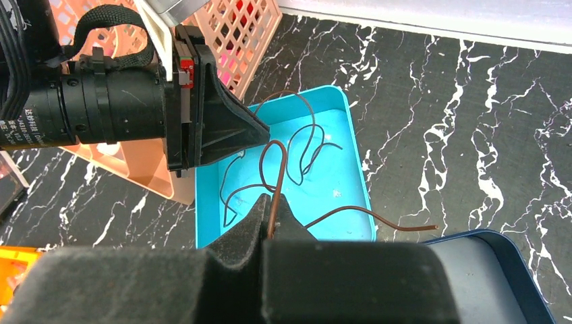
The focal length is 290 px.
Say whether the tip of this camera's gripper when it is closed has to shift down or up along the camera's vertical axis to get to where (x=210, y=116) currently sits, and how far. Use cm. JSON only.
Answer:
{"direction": "up", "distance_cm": 5.7}

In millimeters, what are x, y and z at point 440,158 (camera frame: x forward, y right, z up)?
(320, 169, 7)

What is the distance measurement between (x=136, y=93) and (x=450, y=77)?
337mm

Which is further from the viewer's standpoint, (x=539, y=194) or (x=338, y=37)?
(x=338, y=37)

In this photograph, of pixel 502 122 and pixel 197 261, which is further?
pixel 502 122

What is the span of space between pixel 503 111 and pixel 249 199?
1.005 ft

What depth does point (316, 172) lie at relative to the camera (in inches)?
13.94

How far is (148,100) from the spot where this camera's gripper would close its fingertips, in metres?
0.115

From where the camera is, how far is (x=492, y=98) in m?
0.324

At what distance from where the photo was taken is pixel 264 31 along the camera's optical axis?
429 mm

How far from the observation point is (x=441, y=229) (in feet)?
0.977

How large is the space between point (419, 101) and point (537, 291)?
21.7 cm

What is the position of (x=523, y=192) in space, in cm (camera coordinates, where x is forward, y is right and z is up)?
(28.7, 23.6, -2.7)

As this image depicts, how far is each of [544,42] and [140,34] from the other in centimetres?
52.0

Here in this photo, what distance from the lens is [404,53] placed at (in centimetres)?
37.4

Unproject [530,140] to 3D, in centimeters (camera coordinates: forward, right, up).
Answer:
(30.0, 25.3, 2.5)

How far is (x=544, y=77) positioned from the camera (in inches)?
12.41

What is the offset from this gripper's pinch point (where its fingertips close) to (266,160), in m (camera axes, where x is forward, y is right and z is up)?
(0.230, -0.019, 0.023)

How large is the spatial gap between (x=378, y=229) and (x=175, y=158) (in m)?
0.220

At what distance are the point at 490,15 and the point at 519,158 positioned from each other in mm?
172

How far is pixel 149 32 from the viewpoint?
0.174 meters

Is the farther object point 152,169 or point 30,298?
point 152,169

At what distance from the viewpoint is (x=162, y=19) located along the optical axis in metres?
0.166

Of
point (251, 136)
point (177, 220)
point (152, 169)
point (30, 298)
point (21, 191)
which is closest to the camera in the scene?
point (30, 298)

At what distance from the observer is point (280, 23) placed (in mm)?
452

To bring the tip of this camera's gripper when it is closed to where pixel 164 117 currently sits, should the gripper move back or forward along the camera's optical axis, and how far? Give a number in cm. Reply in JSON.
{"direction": "forward", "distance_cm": 5.2}

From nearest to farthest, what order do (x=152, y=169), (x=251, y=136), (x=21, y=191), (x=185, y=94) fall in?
(x=185, y=94), (x=251, y=136), (x=152, y=169), (x=21, y=191)
